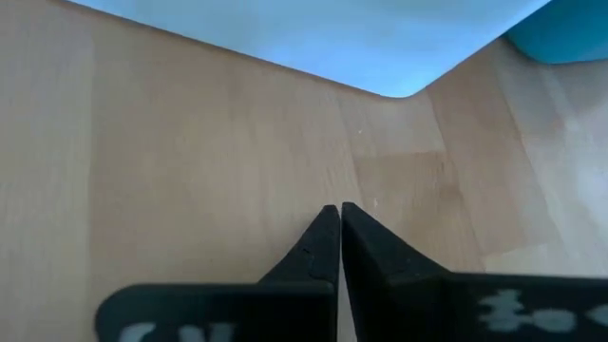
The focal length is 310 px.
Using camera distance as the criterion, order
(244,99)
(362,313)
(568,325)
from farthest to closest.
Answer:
(244,99) → (362,313) → (568,325)

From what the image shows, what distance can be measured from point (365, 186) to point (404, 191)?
0.017 m

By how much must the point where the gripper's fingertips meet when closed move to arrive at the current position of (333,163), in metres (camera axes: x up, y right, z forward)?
(0.021, 0.001, 0.009)

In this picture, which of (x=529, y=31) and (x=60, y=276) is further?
(x=529, y=31)

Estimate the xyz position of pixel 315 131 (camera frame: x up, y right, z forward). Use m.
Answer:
(0.015, 0.005, 0.120)

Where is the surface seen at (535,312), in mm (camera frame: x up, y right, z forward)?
(-17, 27, 36)

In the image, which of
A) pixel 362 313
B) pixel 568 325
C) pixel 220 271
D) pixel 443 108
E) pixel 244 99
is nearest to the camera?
pixel 568 325

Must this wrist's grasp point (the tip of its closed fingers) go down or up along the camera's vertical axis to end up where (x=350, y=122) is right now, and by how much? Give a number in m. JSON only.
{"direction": "up", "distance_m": 0.038}

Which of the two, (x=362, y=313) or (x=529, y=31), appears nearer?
(x=362, y=313)

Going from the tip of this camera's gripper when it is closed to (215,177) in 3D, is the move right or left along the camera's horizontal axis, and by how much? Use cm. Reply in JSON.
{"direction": "left", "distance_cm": 4.0}

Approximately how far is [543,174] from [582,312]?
13.8cm

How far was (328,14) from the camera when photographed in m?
0.101

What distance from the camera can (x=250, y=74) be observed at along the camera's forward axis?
0.396 ft

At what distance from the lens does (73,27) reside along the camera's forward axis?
0.110 meters

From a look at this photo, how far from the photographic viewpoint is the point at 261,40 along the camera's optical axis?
113mm

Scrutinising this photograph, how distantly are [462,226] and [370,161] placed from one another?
0.149 ft

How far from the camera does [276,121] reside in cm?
11.7

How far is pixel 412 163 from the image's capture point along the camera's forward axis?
12.9 cm

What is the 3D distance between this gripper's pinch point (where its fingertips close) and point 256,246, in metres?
0.028

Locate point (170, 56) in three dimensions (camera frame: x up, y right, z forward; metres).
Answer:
(0.043, -0.050, 0.115)

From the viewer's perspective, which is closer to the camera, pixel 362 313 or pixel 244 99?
pixel 362 313

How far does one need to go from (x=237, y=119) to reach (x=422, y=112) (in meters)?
0.082

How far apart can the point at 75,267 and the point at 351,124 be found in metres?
0.104

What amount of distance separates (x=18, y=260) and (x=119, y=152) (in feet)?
0.128

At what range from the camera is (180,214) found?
0.099 meters

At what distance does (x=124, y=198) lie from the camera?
9.6cm

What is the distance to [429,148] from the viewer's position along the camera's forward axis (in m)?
0.133
